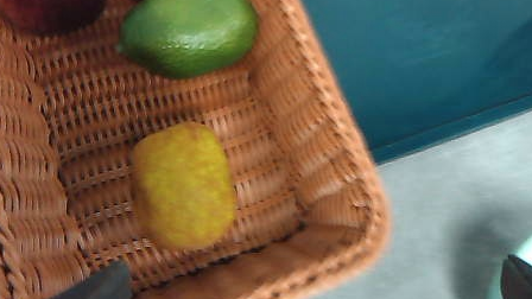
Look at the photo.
Operator: What does the yellowish fruit measure across in centimeters? Reply in plain English.
Robot: For the yellowish fruit, the width is 5.1 cm.
Operator: Find the distance between the green fruit at column 191, row 27 and the wicker basket at column 321, row 167. Answer in centimeters. Reply in plain English.
Robot: Measured in 3D, the distance from the green fruit to the wicker basket is 11.3 cm.
Operator: Quick one: the dark teal tray or the yellowish fruit, which is farther out from the camera? Reply in plain English.
Robot: Of the two, the yellowish fruit and the dark teal tray, the farther is the dark teal tray.
Operator: How far does the yellowish fruit at column 184, row 185 sit from the dark teal tray at column 441, row 38 in centimeters? Reply in plain English.
Robot: Taking depth into account, the dark teal tray and the yellowish fruit are 25.0 cm apart.
Operator: How far off is the wicker basket from whoever took this picture in centimeters? Reply in plain English.
Robot: The photo places the wicker basket at a depth of 33.0 cm.
Operator: Tell me the distance from the camera to the green fruit. Answer in centimeters. Reply in plain English.
Robot: Seen from the camera, the green fruit lies at a depth of 31.6 cm.
